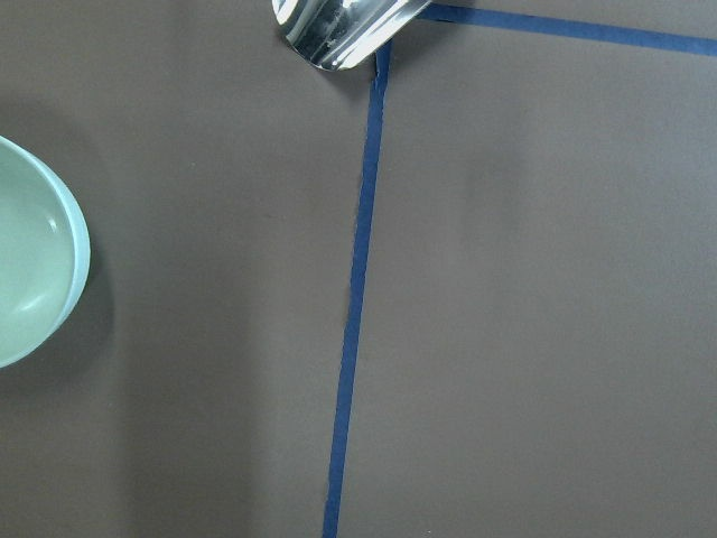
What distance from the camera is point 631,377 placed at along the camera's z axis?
35.9cm

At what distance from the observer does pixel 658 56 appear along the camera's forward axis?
1.099 ft

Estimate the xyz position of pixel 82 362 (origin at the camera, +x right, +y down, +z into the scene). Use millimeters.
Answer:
(-186, 64, 346)

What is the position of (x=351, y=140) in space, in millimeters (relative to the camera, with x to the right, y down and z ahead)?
(-6, -82, 335)

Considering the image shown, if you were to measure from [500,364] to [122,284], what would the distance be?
0.259 metres

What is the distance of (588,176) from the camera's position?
34.3cm

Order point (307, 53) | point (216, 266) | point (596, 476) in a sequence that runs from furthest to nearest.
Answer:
point (596, 476)
point (216, 266)
point (307, 53)

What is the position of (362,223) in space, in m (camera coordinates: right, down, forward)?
(0.002, -0.029, 0.342)

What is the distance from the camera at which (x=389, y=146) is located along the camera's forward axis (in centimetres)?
33.7

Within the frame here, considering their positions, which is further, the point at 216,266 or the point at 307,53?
the point at 216,266

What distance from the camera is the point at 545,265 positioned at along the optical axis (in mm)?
349

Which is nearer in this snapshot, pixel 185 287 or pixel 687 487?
pixel 185 287

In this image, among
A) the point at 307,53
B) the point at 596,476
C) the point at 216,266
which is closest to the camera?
the point at 307,53

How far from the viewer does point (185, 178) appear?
0.335 metres

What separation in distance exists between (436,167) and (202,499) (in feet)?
0.909

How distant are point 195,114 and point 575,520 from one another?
0.381 metres

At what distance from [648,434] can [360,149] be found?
11.08 inches

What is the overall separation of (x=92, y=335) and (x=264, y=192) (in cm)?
15.0

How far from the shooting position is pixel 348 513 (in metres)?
0.362

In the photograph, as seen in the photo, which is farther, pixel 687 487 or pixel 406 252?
pixel 687 487

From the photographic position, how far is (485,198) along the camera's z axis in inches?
13.48

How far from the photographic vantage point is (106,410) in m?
0.350

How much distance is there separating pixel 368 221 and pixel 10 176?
0.224 meters
